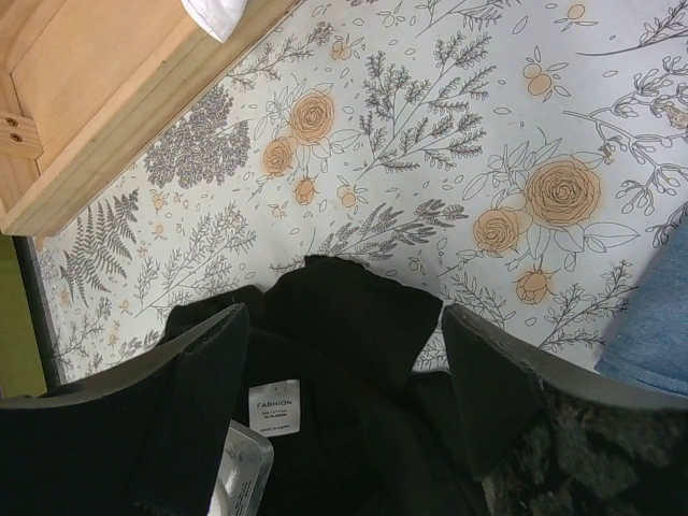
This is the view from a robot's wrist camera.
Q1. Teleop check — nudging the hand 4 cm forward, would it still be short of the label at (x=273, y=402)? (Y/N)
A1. N

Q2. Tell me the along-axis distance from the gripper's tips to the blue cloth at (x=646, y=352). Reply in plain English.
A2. To be level with the blue cloth at (x=646, y=352), the gripper must still advance 1.4 cm.

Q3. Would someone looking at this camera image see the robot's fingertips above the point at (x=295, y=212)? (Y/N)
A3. N.

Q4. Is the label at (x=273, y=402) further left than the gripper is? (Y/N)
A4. Y

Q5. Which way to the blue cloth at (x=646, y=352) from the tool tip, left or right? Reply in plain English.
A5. The blue cloth at (x=646, y=352) is positioned to the gripper's right.

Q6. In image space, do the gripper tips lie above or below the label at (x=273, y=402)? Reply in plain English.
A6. The gripper tips appear above the label at (x=273, y=402) in the camera image.

